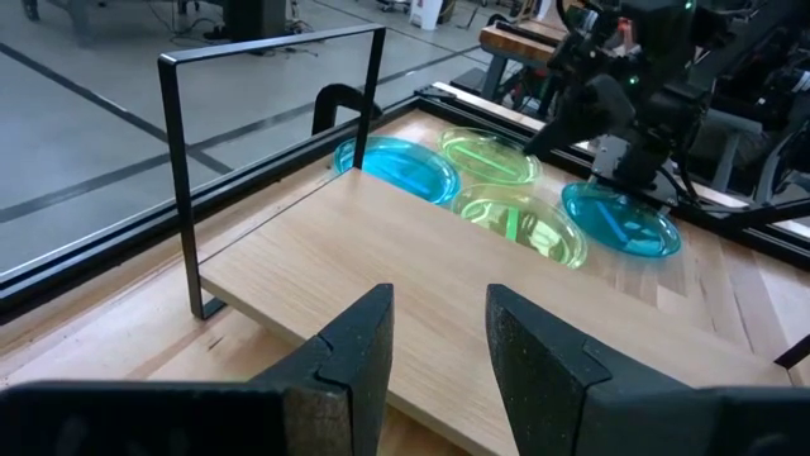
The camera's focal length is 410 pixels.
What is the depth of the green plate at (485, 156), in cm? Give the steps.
Physical span ≈ 15.8 cm
Edges: (439, 137), (538, 176)
Apparent span = √((538 − 439)² + (176 − 137)²) = 106 px
Depth = focal length × physical span / apparent span = 410 × 15.8 / 106 = 61.1 cm
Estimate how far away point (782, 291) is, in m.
0.50
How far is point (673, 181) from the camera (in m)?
0.60
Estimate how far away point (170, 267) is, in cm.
31.9
